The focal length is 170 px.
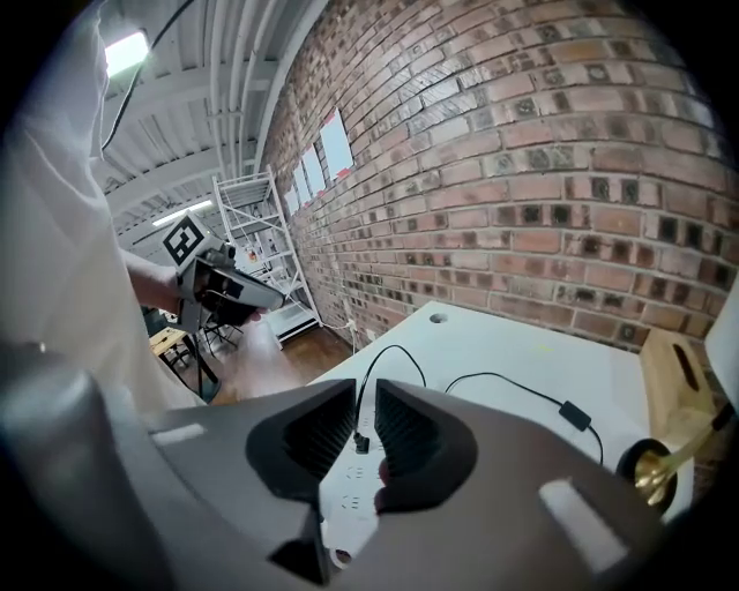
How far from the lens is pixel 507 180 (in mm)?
296

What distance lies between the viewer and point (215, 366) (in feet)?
6.162

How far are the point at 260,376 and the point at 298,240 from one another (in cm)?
148.0

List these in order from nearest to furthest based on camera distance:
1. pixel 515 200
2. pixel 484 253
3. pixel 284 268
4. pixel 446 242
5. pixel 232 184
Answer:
pixel 515 200, pixel 484 253, pixel 446 242, pixel 232 184, pixel 284 268

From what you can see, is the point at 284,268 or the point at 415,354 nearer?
the point at 415,354

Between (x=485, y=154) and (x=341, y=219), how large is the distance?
747 mm

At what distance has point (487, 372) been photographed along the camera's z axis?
0.303 metres

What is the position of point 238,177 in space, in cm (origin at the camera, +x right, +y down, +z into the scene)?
(-211.7, -190.3, 214.5)

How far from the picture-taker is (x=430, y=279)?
61.1cm

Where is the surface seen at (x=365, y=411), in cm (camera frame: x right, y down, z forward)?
(-0.4, 23.2, 30.2)

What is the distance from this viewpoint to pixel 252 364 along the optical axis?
178.5 cm

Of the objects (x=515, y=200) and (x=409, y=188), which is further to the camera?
(x=409, y=188)

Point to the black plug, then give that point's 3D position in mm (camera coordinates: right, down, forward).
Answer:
[360,442], at (-11, 235, 224)

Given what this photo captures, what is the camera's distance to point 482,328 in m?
0.429

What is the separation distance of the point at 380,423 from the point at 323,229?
1.185 meters

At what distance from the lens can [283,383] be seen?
1415 millimetres

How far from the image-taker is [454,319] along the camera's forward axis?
50.2 centimetres

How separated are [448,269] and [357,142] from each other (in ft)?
2.050
